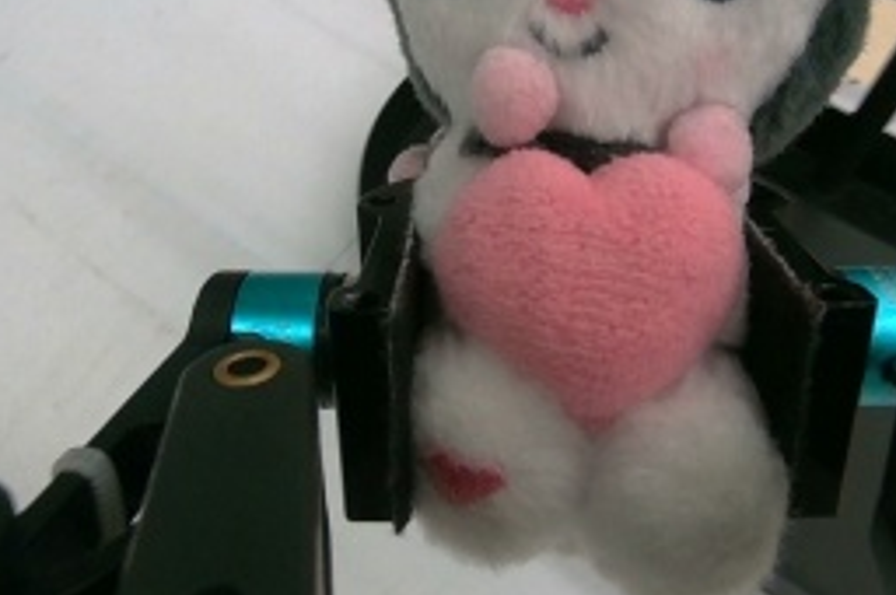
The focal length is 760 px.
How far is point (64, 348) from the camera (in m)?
0.265
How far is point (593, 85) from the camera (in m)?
0.077
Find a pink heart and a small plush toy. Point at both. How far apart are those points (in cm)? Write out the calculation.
Pink heart: at (593, 278), depth ≈ 7.2 cm
Small plush toy: at (603, 141), depth ≈ 7.9 cm
Offset across the image ≈ 1.4 cm
Depth offset = 7.9 - 7.2 = 0.7 cm
Straight-line distance = √(offset across the image² + depth offset²) = √(1.4² + 0.7²) = 1.6 cm
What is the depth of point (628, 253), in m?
0.073
